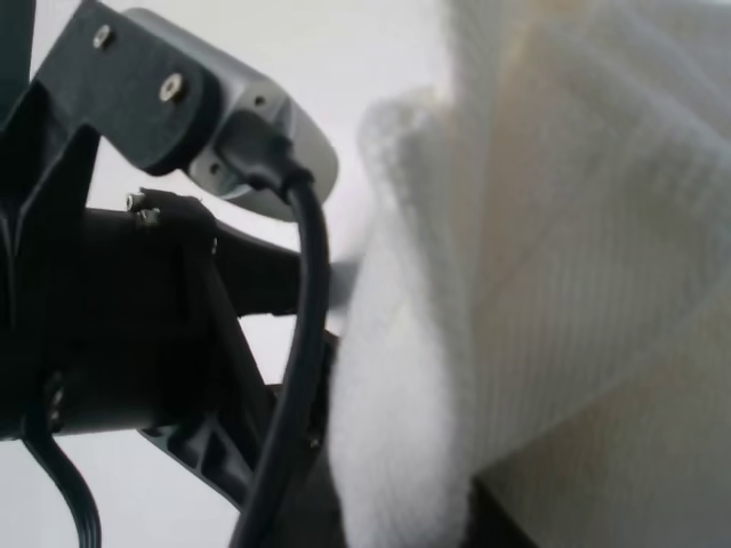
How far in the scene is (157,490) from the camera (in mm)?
382

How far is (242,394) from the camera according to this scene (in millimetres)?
189

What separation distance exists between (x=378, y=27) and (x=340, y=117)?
0.04 meters

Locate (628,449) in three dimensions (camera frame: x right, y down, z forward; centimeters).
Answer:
(7.2, 4.6, 18.8)

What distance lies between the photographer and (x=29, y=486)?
1.720 ft

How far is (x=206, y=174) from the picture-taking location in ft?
0.43

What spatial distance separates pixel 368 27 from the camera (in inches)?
10.88

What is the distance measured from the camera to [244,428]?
18.8cm

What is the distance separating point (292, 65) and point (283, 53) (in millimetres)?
10

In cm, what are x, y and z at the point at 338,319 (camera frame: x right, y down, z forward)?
(-1.0, 1.6, 28.2)

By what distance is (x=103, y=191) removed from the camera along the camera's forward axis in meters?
0.45

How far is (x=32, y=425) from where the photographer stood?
0.17m

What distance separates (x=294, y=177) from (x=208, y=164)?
0.062ft

